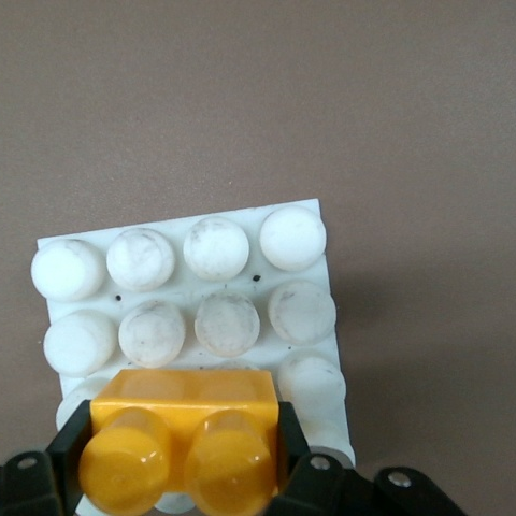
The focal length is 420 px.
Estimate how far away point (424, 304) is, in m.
0.192
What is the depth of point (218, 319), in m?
0.169
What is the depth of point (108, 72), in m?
0.189
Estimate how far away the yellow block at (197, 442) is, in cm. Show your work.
Physical size ~ 5.9 cm
Edges: (88, 442), (274, 442)
Size in pixels = 274 - 88 = 186 px
Distance from the camera = focal length * physical size / size in pixels = 420 * 5.9 / 186 = 13.3 cm
